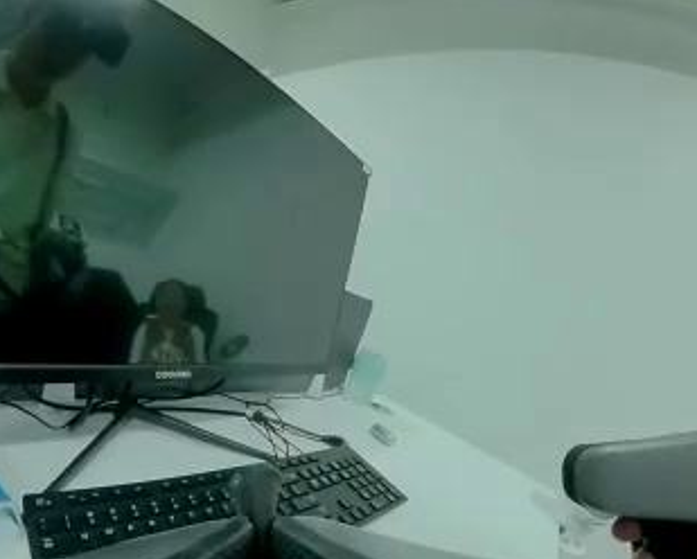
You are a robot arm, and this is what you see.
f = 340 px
[request] depth of the dark monitor seen at x=89, y=181
[millimetres] Roughly is fine.
[reply] About 220 millimetres.
[request] Seen from the camera, which is farther off, the spot at x=179, y=332 or the spot at x=12, y=134?
[reply] The spot at x=179, y=332.
[request] Find how much deeper the spot at x=513, y=158 is than the spot at x=314, y=280 in this image. [millimetres] Roughly is fine.
[reply] About 1103 millimetres.
